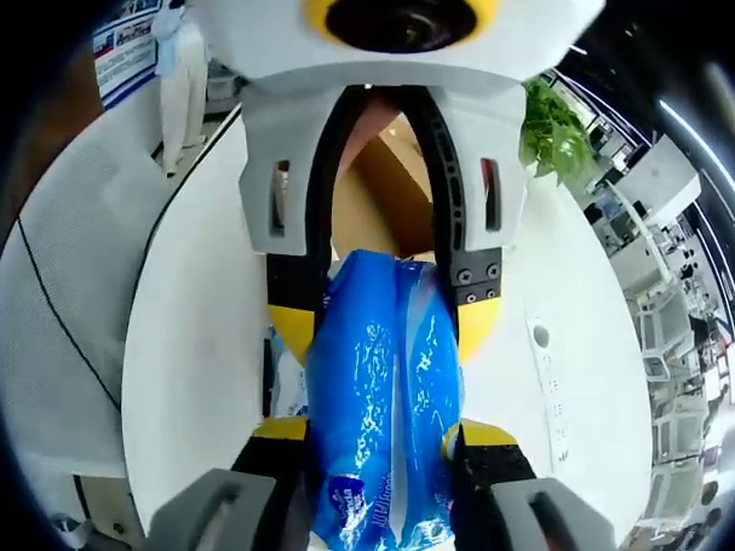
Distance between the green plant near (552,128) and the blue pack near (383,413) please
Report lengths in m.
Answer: 0.588
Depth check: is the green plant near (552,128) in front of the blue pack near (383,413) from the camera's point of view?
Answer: No
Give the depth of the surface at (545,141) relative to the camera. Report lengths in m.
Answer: 0.397
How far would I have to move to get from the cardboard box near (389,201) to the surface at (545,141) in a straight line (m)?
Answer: 0.400
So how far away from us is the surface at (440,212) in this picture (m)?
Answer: 0.087
